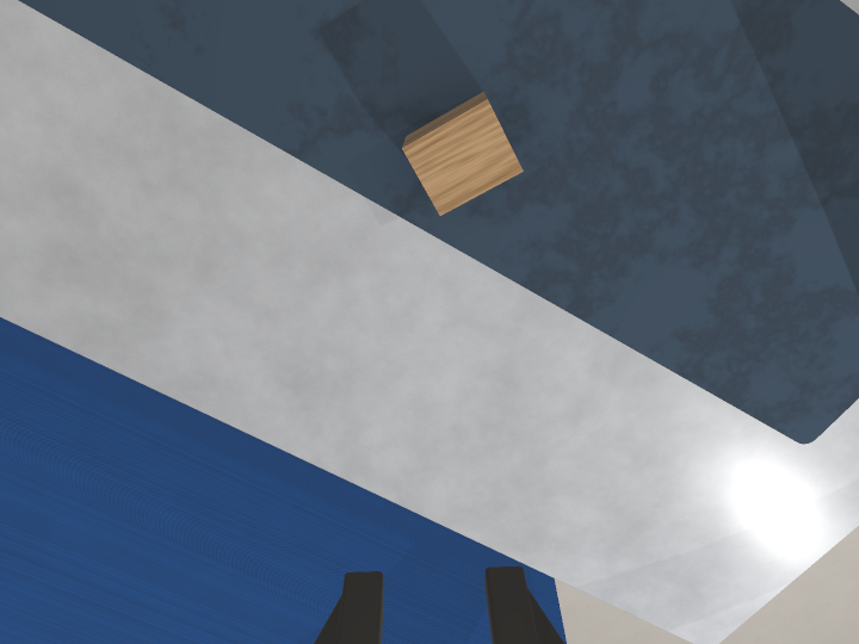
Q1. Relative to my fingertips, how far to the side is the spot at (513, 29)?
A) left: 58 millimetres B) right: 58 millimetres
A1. B

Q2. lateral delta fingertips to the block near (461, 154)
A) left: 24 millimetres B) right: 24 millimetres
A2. B

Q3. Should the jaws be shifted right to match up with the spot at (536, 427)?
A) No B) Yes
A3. B

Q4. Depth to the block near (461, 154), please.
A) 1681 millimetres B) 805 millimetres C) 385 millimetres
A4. C

